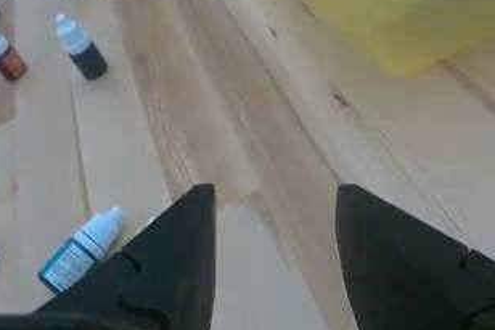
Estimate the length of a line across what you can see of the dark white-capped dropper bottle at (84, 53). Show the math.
True size ≈ 4.8 cm
Opposite edges: (58, 17), (100, 76)
Size in pixels = √((100 - 58)² + (76 - 17)²) = 72 px
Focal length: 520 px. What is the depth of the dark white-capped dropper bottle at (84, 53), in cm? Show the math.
Depth = focal length · true size / size in pixels = 520 · 4.8 / 72 = 34.7 cm
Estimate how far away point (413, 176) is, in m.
0.233
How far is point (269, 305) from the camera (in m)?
0.215
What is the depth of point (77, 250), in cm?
24.5
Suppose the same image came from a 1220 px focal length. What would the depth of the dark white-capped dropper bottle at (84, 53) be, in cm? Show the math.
Depth = focal length · true size / size in pixels = 1220 · 4.8 / 72 = 81.3 cm
